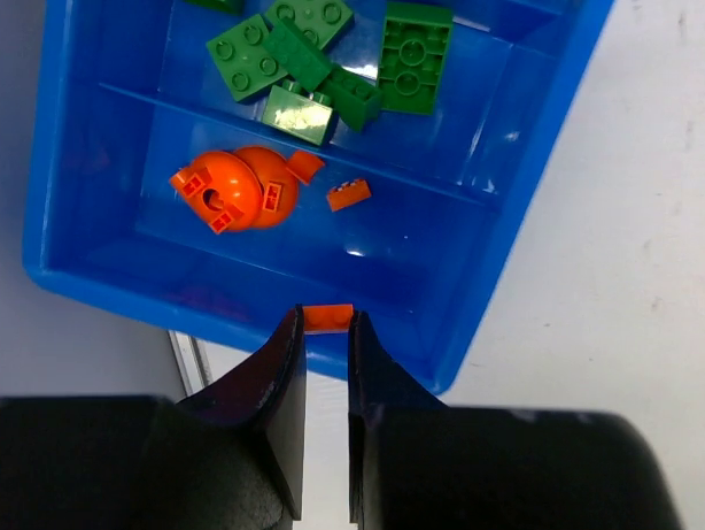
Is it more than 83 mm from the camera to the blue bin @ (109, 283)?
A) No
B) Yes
B
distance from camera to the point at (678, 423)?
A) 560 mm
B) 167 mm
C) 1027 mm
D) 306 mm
D
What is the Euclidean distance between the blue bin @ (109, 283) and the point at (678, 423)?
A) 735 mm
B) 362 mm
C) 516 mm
B
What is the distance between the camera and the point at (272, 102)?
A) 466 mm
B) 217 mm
B
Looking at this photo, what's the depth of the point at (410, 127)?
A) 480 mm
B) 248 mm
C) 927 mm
B
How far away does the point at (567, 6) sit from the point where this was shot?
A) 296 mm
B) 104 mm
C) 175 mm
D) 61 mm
C
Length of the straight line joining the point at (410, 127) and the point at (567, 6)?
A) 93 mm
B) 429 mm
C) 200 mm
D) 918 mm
A
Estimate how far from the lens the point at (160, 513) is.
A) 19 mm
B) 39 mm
B
